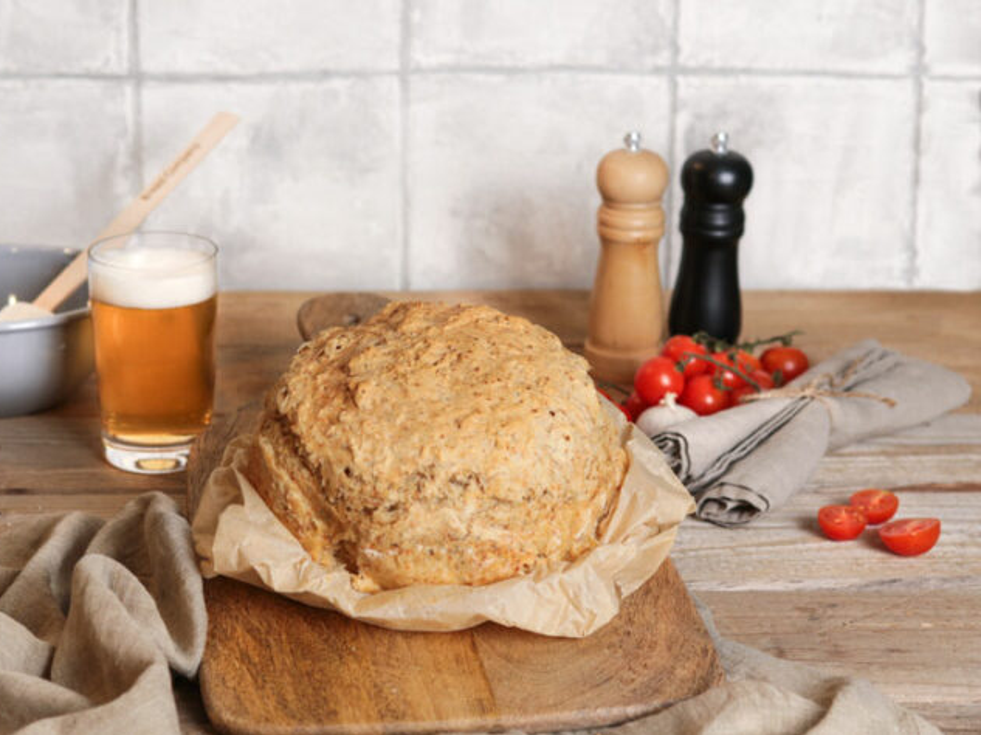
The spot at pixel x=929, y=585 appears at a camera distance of 1.15 m.
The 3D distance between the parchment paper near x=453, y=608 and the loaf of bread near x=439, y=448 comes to 0.09 m.
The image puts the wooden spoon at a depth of 1.36 m.
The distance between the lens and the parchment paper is 1.06 m.
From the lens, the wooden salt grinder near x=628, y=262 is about 1.42 m away.
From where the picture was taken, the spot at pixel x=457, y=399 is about 1.10 m away.
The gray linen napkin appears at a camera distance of 1.28 m.
